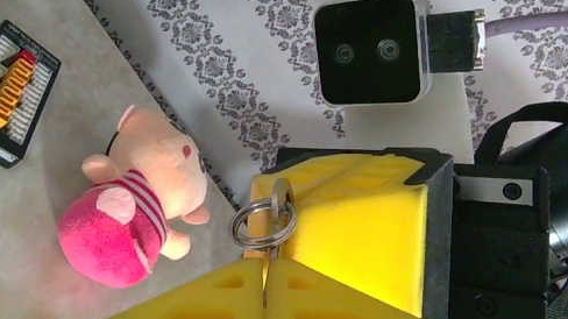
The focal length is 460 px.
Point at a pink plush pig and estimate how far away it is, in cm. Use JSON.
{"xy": [148, 179], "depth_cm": 41.3}
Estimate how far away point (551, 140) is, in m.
0.21
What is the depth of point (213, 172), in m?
0.74
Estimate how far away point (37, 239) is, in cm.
36.8
